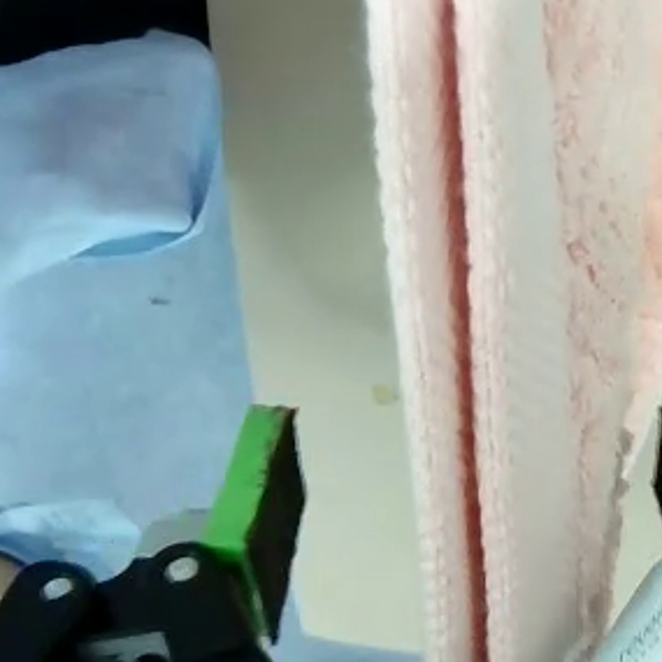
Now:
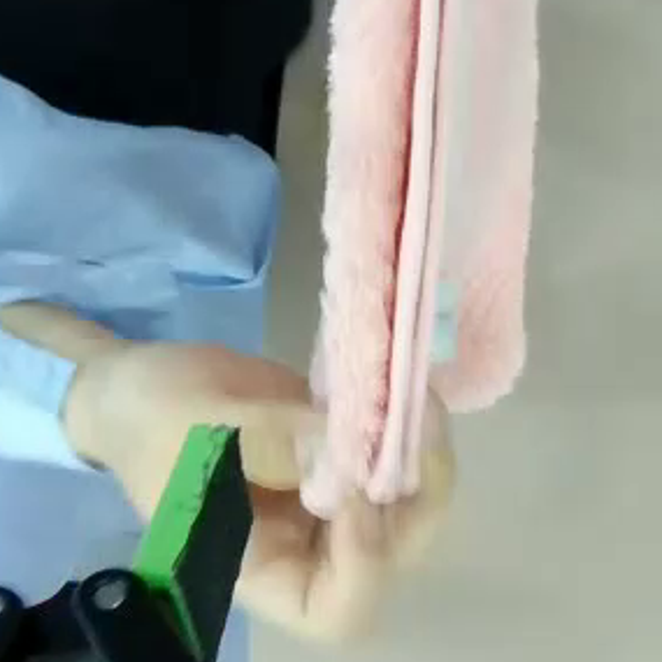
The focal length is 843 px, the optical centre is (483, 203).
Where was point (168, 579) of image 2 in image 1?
on the gripper
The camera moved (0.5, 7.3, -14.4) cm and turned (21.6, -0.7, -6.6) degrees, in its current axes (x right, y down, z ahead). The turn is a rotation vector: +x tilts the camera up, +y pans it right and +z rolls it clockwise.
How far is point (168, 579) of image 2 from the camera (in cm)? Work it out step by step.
Same point in image 1: it moves with the camera, so can't triangulate
Estimated depth ≈ 9.6 cm
